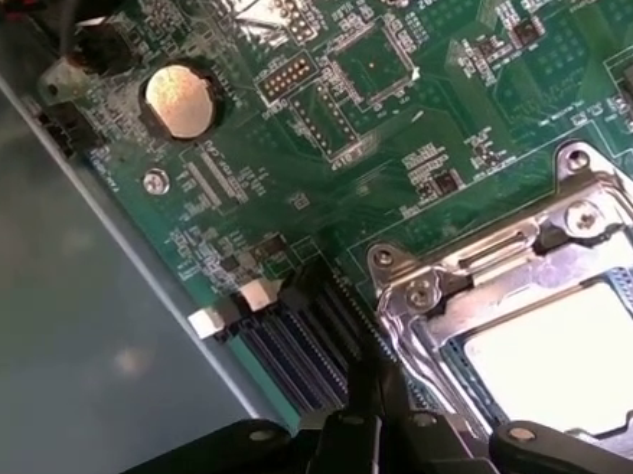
[INFO] range to the cpu at 573,358 (metres): 0.147
[INFO] the round coin battery at 180,100 depth estimate (metres): 0.150
[INFO] depth reading for the surface at 551,10 (metres): 0.122
[INFO] the surface at 404,193 vs the surface at 247,414 nearer: surface at 404,193
[INFO] the surface at 147,216 z-depth (metres): 0.175
